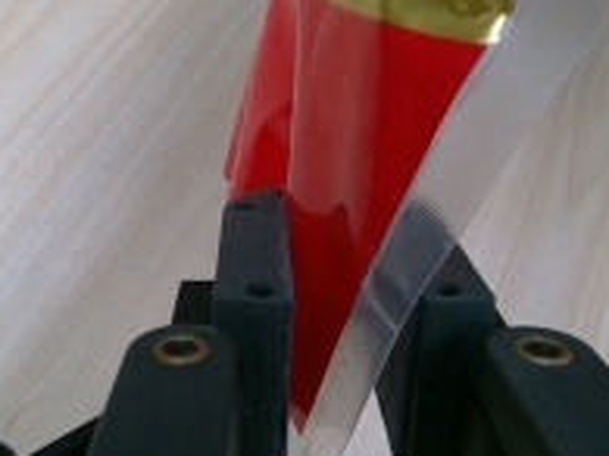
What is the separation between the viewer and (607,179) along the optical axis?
9.83 inches

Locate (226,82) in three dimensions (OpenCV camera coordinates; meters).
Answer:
(-0.026, -0.047, 0.223)

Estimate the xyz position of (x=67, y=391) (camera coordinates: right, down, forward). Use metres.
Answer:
(-0.059, 0.041, 0.166)

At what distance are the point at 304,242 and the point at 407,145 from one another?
0.075ft

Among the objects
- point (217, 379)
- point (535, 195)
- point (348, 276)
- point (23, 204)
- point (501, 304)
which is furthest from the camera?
point (535, 195)

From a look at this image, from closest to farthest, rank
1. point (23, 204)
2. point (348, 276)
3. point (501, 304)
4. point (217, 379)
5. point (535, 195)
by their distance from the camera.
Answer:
point (217, 379), point (348, 276), point (23, 204), point (501, 304), point (535, 195)

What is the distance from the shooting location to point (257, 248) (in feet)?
0.310

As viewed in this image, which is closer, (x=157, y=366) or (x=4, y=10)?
(x=157, y=366)

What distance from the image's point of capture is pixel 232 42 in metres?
0.232

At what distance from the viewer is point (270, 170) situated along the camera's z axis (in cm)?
12.6

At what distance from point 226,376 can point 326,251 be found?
1.20 inches

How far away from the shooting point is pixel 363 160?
3.55 inches

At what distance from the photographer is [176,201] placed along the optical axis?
7.82 inches

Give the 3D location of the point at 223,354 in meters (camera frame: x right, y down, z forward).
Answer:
(-0.009, 0.014, 0.074)

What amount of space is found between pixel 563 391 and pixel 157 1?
8.03 inches

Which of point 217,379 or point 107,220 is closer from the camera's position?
point 217,379

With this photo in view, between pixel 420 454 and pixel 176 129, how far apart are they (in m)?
0.148

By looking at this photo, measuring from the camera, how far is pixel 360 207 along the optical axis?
9.1 centimetres

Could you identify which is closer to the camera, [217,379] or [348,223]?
[217,379]

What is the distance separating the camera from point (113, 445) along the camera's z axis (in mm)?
59

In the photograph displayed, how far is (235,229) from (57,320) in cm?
9.4

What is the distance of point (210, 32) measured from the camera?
9.14 inches
